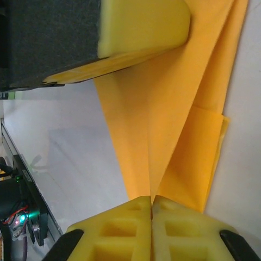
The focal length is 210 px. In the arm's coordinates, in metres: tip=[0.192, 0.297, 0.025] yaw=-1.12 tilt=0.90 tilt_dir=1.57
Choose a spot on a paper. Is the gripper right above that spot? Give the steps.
Paper: at (166, 119)
Going straight down, the gripper lands at: (172, 198)
Offset right in the image ≈ -0.003 m
Offset up in the image ≈ 0.037 m
Image right, in the arm's axes = (cos(yaw), sin(yaw)) = (cos(-1.12), sin(-1.12)) = (0.436, -0.900)
Image up, in the arm's axes = (-sin(yaw), cos(yaw)) = (0.900, 0.436)
Move = offset right * image right + offset up * image up = -0.003 * (0.436, -0.900) + 0.037 * (0.900, 0.436) = (0.032, 0.019) m
Target = tip + move = (0.192, 0.297) + (0.032, 0.019) = (0.224, 0.316) m
Length of the move = sqrt(0.032^2 + 0.019^2) = 0.037 m
Lined up (within 0.02 m)? 0.037 >= 0.02, so no
